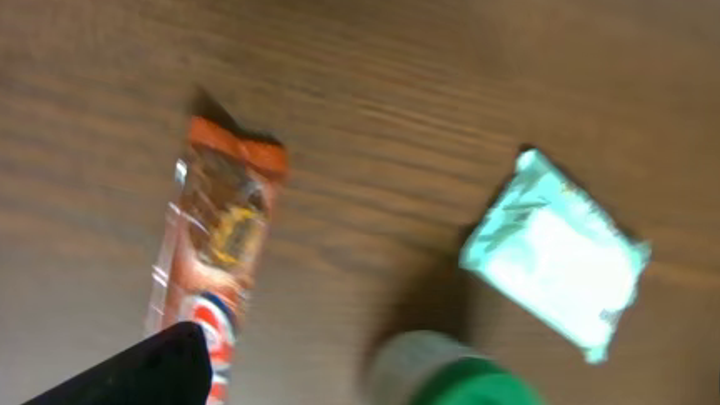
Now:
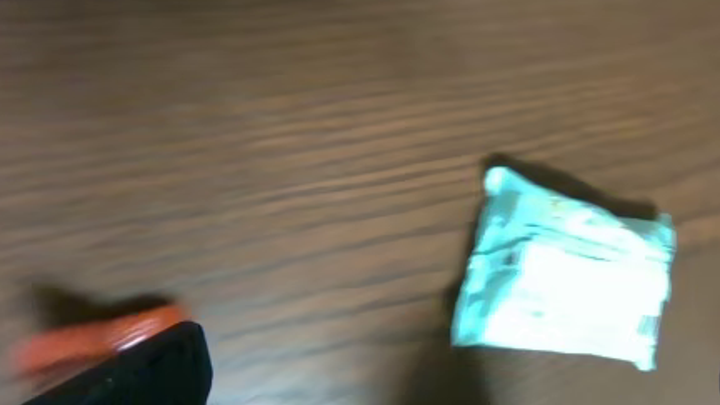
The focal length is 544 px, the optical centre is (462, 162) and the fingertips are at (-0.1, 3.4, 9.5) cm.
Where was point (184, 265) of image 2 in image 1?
[295, 126]
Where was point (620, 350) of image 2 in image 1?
[582, 328]
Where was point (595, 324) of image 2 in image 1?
[569, 295]
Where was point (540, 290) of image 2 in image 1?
[538, 249]
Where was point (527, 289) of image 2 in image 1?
[528, 243]
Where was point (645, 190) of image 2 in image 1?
[635, 222]
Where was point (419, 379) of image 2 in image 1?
[422, 285]
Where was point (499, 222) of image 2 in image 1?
[520, 189]
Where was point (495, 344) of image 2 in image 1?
[491, 279]
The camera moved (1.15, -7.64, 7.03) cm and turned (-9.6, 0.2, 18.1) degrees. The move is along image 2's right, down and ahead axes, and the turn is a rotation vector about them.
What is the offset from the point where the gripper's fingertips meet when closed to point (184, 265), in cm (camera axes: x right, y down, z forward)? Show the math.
In image 1: (295, 126)
Lens distortion: small
Without the rotation = (295, 126) rotated by (9.6, -0.2, -18.1) degrees = (273, 90)
Disparity in y = 90 − 265 = -175 px
Pixels from centre = 90 − 162 = -72 px
Depth = (focal length × move down − pixels from centre × move ahead) / disparity = (544 × (-7.64) − (-72) × 7.03) / (-175) = (-4156.16 − (-506.16)) / (-175) = -3650 / (-175) = 20.9 cm
Right of the camera = (x − centre x) × depth / focal length = (184 − 462) × 20.9 / 544 = -10.7 cm
Down from the camera = (y − centre y) × depth / focal length = (265 − 162) × 20.9 / 544 = 4.0 cm
Offset = (right, down, depth) − fingertips = (-10.7, 4.0, 20.9) − (-0.1, 3.4, 9.5) = (-10.6, 0.6, 11.4) cm
Is that point where the fingertips would close? no
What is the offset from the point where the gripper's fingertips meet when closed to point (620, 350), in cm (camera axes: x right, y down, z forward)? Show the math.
In image 1: (582, 328)
Lens distortion: small
Without the rotation = (582, 328) rotated by (9.6, -0.2, -18.1) degrees = (607, 191)
Disparity in y = 191 − 350 = -159 px
Pixels from centre = 191 − 162 = 29 px
Depth = (focal length × move down − pixels from centre × move ahead) / disparity = (544 × (-7.64) − 29 × 7.03) / (-159) = (-4156.16 − 203.87) / (-159) = -4360.03 / (-159) = 27.4 cm
Right of the camera ≈ 8.1 cm
Down from the camera ≈ 9.6 cm
Offset = (right, down, depth) − fingertips = (8.1, 9.6, 27.4) − (-0.1, 3.4, 9.5) = (8.2, 6.2, 17.9) cm
Is that point where the fingertips would close? no
